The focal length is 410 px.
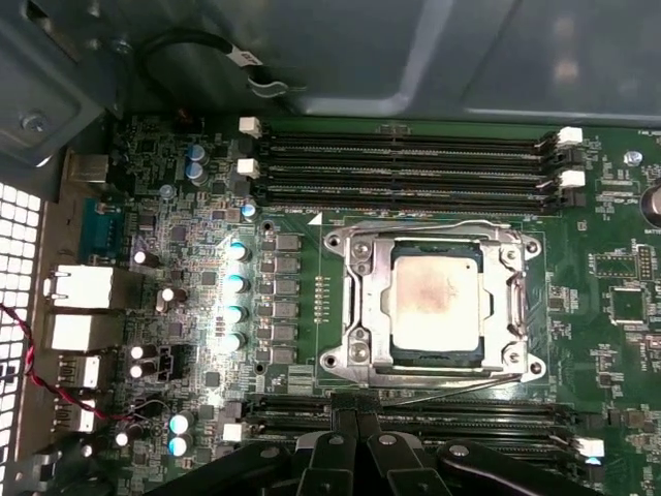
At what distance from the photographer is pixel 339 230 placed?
0.194 m

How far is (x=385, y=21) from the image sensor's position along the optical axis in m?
0.143

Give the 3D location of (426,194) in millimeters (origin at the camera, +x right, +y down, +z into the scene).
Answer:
(46, -28, 197)

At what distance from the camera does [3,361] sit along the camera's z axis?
0.474 feet

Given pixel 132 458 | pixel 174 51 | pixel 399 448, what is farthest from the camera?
pixel 132 458

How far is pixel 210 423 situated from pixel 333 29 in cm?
17.2

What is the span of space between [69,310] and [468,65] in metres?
0.188

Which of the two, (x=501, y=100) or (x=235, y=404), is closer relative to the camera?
(x=235, y=404)

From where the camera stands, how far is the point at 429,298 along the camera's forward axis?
18.3cm

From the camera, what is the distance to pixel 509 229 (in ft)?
0.633

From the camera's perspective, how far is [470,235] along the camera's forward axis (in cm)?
19.4

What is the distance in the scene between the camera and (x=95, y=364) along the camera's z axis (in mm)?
172

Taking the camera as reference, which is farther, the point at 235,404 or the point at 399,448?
the point at 235,404

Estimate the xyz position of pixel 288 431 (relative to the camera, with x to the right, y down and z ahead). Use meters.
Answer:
(-0.018, 0.077, 0.177)

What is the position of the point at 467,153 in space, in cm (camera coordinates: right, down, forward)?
(6.7, -4.9, 20.0)

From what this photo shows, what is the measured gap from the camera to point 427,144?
0.649 feet

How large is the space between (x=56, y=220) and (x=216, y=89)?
0.290 ft

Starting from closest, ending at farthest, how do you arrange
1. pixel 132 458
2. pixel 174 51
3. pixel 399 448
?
pixel 399 448, pixel 174 51, pixel 132 458

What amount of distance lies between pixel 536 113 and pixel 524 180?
0.033 meters

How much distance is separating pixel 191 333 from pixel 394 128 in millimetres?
138

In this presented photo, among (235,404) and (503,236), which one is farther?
(503,236)

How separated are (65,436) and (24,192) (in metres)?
0.103

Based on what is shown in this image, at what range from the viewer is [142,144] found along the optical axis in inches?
7.95
